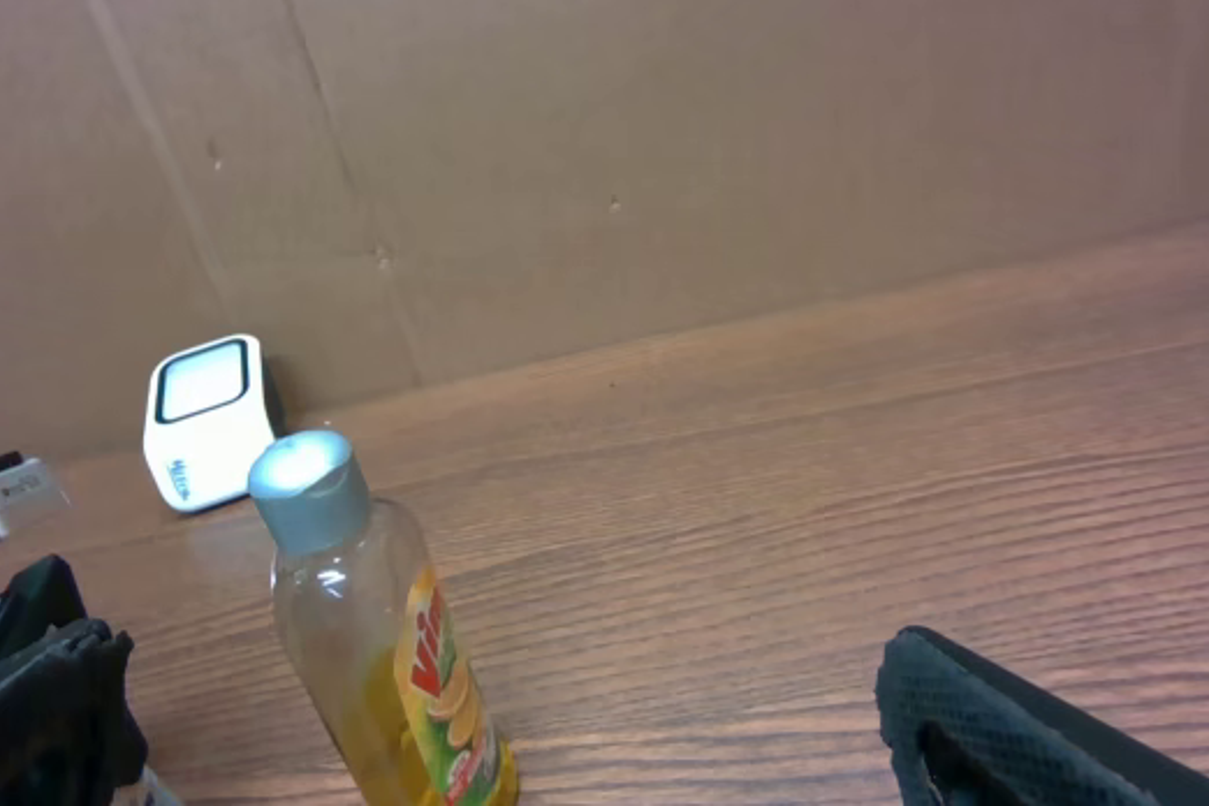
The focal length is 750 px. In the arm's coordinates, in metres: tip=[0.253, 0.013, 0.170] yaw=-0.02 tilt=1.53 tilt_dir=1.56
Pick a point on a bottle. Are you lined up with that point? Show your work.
Bottle: at (367, 631)
Where the gripper would land if lowered straight down: below the image
Error right in the image ≈ -0.067 m
Error up in the image ≈ 0.095 m
Image right, in the arm's axes = (cos(yaw), sin(yaw)) = (cos(-0.02), sin(-0.02)) = (1.000, -0.020)
Image up, in the arm's axes = (-sin(yaw), cos(yaw)) = (0.020, 1.000)
Move = error right · image right + error up · image up = -0.067 · (1.000, -0.020) + 0.095 · (0.020, 1.000) = (-0.065, 0.096) m
Goal = tip + move = (0.253, 0.013) + (-0.065, 0.096) = (0.188, 0.109) m
Distance to move = √((-0.065)² + 0.096²) = 0.116 m
Lined up (within 0.02 m)? 0.116 ≥ 0.02, so no
